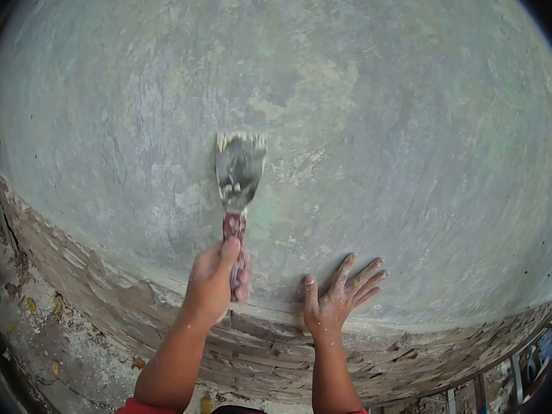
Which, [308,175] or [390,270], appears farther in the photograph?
[390,270]

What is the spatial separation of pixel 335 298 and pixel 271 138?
248 mm

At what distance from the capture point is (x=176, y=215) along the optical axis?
309 millimetres

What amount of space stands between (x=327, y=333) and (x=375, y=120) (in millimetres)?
309

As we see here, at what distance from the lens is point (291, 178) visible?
0.838 ft

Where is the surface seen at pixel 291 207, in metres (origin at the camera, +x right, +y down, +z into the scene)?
(0.020, 0.000, 0.274)

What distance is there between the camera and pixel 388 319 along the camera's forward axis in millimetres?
365

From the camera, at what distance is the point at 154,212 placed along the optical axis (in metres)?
0.31

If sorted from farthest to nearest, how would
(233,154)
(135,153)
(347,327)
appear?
1. (347,327)
2. (135,153)
3. (233,154)

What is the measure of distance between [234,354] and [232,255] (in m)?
0.47

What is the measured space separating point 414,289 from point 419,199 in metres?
0.20

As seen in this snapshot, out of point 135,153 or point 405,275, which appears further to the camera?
point 405,275

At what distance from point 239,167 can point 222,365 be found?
71.9 cm

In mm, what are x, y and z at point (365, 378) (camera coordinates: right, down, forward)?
(351, 652, 558)

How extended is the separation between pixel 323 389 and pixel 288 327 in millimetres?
150

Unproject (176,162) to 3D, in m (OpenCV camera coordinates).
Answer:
(-0.136, -0.061, 0.264)

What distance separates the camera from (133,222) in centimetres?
33.7

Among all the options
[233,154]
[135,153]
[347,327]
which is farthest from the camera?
[347,327]

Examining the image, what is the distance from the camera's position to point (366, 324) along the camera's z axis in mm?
376

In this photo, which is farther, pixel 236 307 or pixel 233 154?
pixel 236 307

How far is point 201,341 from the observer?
21.5 cm

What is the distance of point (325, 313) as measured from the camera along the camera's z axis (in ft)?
0.95

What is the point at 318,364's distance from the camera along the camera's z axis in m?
0.28
